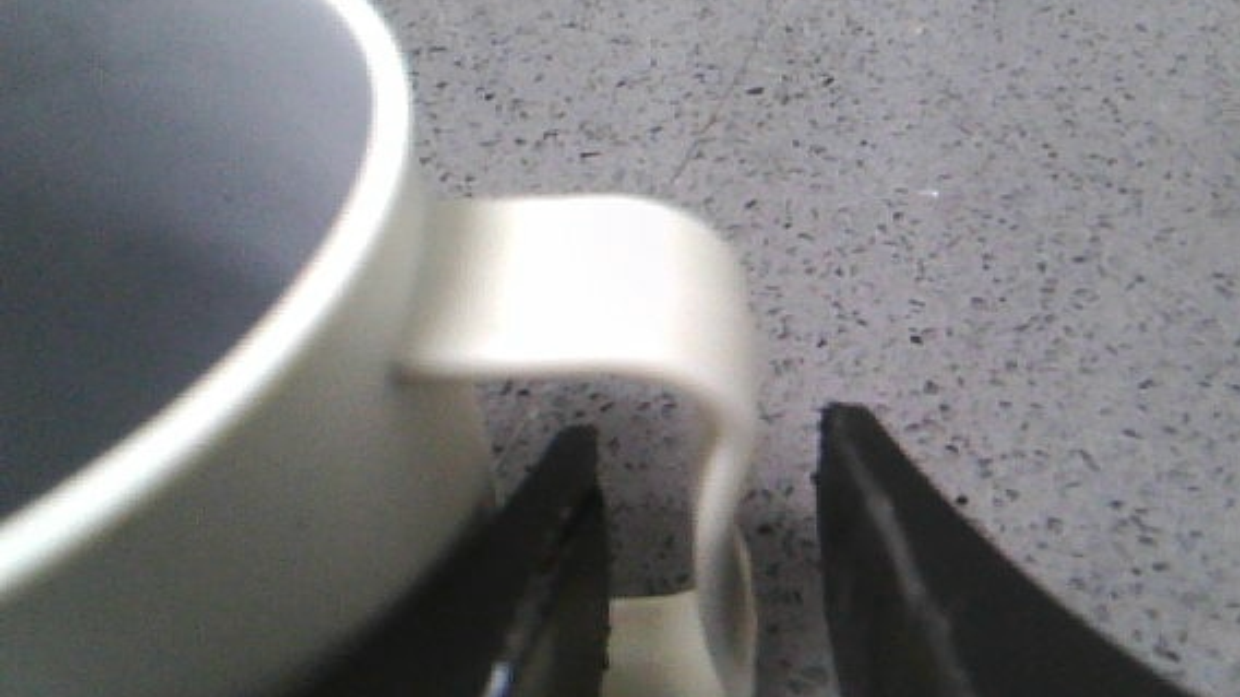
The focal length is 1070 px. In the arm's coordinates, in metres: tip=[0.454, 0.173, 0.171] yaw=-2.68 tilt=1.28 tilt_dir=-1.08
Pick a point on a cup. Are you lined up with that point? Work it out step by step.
Cup: at (221, 374)
Going straight down, the gripper lands at: (735, 628)
Gap right in the picture: about -0.022 m
Gap up in the picture: about -0.031 m, ignoring height (the point only appears above the landing spot because of the viewpoint)
Picture right, in the arm's axes = (cos(yaw), sin(yaw)) = (cos(-2.68), sin(-2.68)) = (-0.895, -0.445)
Picture up, in the arm's axes = (-sin(yaw), cos(yaw)) = (0.445, -0.895)
Move = gap right * picture right + gap up * picture up = -0.022 * (-0.895, -0.445) + (-0.031) * (0.445, -0.895) = (0.006, 0.038) m
Target = tip + move = (0.454, 0.173) + (0.006, 0.038) = (0.460, 0.211) m
Distance to move = sqrt(0.006^2 + 0.038^2) = 0.038 m
Lined up (within 0.02 m)? 0.038 >= 0.02, so no
